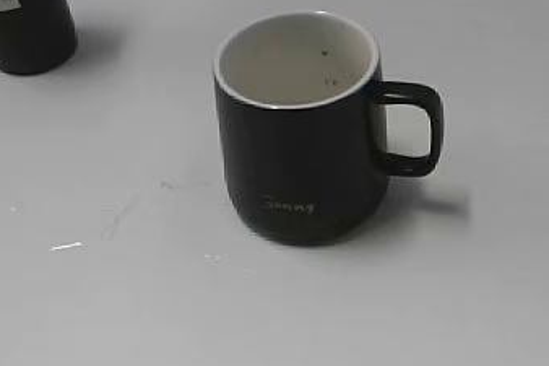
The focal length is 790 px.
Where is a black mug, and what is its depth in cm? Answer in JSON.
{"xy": [296, 176], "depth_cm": 38.4}
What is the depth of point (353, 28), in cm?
39.9
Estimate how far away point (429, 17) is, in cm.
54.6
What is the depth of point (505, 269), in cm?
40.4
